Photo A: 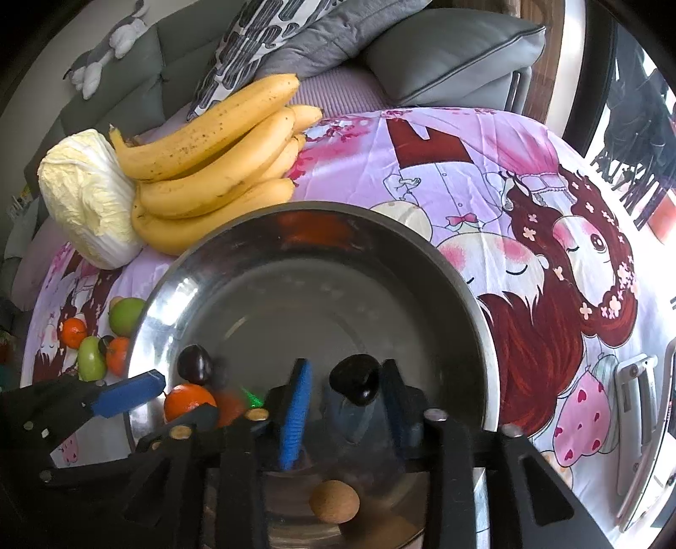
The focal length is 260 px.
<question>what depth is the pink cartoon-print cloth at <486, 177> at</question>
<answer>Approx. 20.3 cm.</answer>
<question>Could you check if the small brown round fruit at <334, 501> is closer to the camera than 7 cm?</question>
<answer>No.</answer>
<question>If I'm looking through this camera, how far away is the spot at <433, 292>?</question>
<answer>Approx. 14.1 cm.</answer>
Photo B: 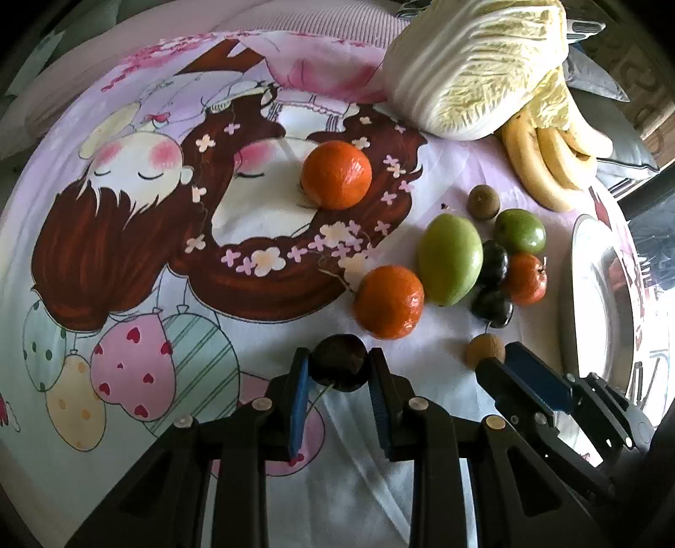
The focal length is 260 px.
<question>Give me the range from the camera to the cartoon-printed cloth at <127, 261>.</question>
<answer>Approx. 11.7 cm.</answer>
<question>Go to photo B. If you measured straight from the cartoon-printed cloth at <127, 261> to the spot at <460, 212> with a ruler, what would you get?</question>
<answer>Approx. 22.5 cm.</answer>
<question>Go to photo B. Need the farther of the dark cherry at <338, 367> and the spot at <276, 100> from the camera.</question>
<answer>The spot at <276, 100>.</answer>
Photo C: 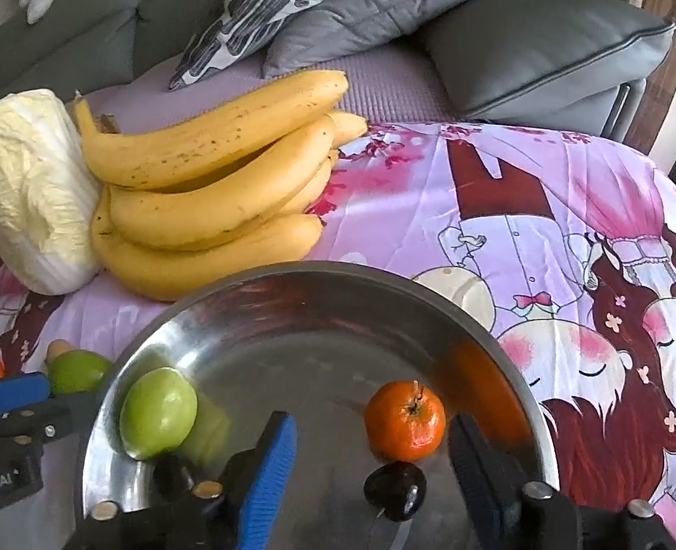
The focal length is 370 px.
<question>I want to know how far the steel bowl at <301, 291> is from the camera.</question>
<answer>Approx. 20.4 cm.</answer>
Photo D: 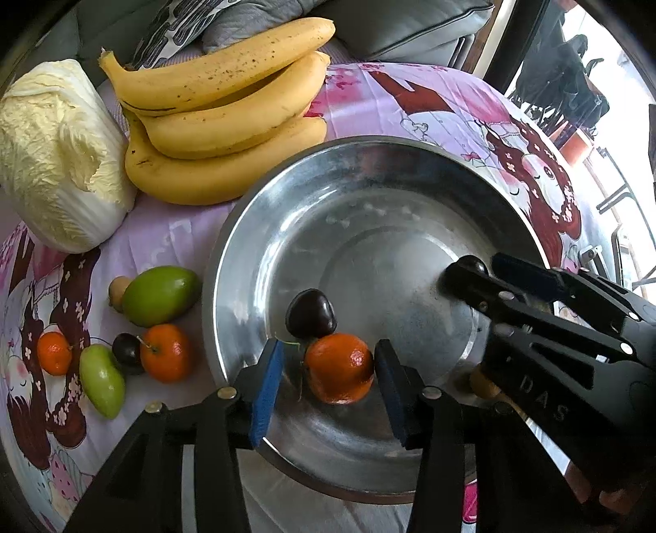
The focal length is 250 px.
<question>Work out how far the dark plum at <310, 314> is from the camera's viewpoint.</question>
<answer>Approx. 13.5 cm.</answer>
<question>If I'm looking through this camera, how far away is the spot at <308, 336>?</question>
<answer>Approx. 13.5 cm.</answer>
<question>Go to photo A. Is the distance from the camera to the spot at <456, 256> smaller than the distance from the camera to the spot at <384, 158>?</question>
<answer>Yes.</answer>
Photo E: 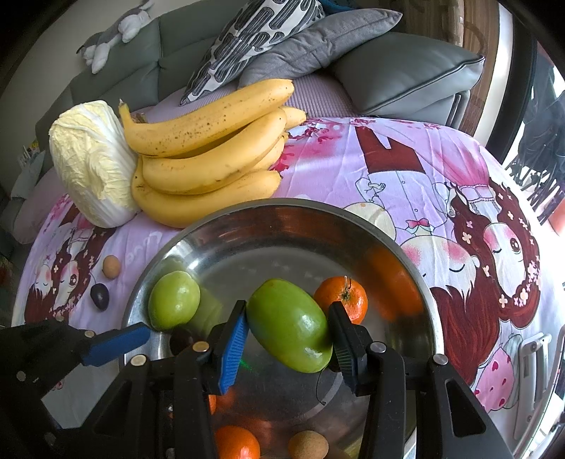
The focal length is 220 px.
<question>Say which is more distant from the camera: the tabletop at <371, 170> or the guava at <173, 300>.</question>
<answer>The tabletop.</answer>
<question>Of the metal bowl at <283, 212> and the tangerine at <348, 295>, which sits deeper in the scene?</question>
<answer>The metal bowl.</answer>
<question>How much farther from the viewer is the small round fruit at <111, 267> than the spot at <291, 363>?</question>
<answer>Approx. 8.9 cm.</answer>
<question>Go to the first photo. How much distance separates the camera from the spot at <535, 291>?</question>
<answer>Approx. 14.7 cm.</answer>
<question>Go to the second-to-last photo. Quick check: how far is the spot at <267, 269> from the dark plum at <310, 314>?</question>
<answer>Approx. 4.3 cm.</answer>
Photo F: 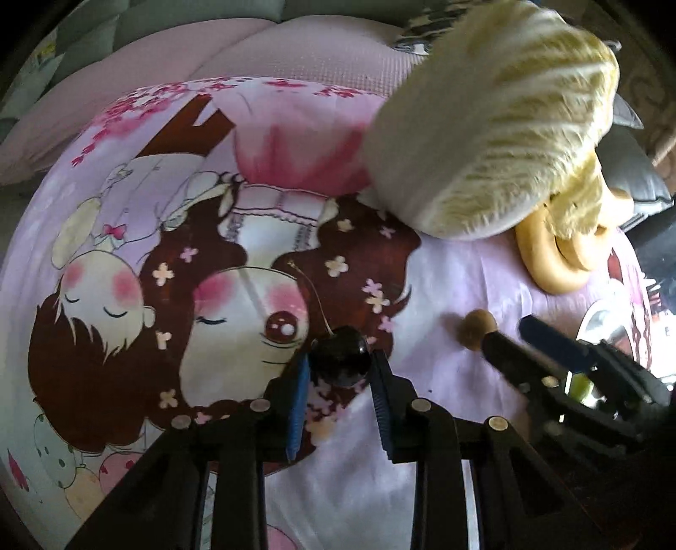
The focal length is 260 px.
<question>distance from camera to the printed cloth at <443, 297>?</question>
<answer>Approx. 16.4 cm.</answer>
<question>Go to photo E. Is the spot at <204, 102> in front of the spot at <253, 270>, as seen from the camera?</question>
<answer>No.</answer>
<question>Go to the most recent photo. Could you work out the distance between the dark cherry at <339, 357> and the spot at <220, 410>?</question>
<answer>Approx. 7.7 cm.</answer>
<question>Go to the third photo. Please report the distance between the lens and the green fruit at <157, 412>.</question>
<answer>Approx. 15.7 cm.</answer>
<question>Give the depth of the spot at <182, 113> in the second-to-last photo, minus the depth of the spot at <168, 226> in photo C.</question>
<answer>19.2 cm.</answer>
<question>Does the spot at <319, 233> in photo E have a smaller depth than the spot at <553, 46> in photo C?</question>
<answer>Yes.</answer>
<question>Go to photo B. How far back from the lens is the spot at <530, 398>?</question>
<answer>Approx. 8.8 cm.</answer>
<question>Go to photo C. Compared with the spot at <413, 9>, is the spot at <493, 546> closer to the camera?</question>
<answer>Yes.</answer>
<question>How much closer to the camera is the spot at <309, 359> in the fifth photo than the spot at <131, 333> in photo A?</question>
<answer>7.4 cm.</answer>
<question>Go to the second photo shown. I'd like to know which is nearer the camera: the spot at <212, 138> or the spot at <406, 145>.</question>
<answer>The spot at <212, 138>.</answer>
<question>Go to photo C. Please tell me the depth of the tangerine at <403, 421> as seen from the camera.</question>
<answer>Approx. 14.8 cm.</answer>
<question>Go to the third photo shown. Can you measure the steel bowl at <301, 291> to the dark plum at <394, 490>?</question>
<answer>Approx. 11.6 cm.</answer>
